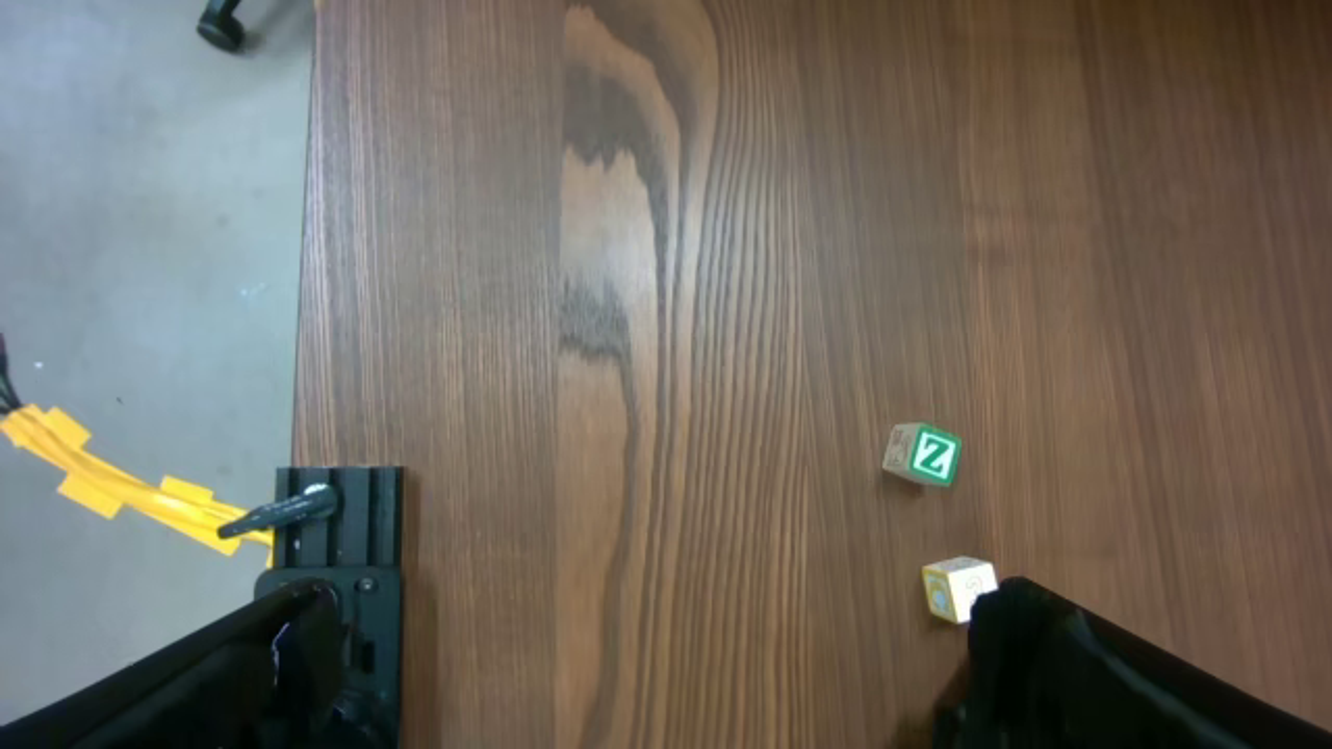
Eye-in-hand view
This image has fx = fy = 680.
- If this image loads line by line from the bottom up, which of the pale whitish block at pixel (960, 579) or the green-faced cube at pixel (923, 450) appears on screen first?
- the pale whitish block
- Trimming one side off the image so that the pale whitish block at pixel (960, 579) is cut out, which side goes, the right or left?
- right
